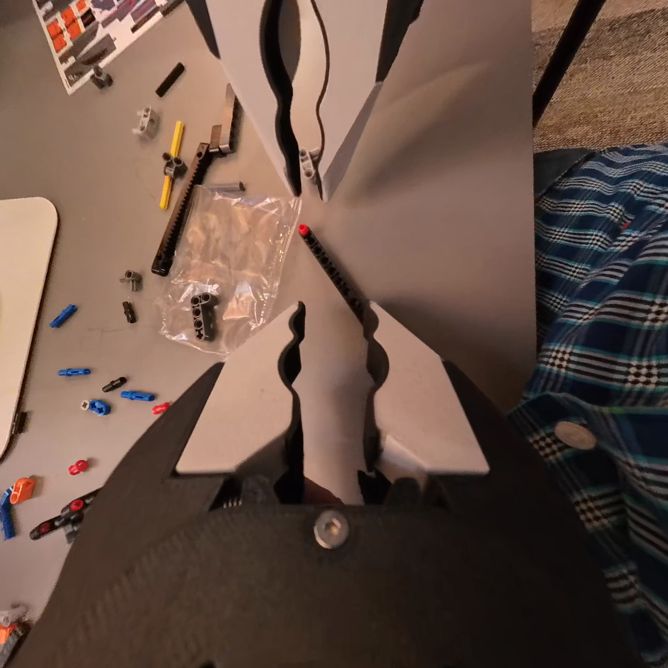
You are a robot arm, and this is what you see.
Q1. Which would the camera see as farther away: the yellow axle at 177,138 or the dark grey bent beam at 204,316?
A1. The yellow axle

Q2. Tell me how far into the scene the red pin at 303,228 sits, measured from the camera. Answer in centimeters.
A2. 17.5 centimeters

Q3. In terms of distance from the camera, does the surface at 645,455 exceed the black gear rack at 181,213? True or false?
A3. False

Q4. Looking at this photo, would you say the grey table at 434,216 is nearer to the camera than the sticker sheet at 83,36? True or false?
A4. True

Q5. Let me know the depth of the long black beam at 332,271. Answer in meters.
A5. 0.171 meters

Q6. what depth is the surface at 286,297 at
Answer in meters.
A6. 0.180 meters

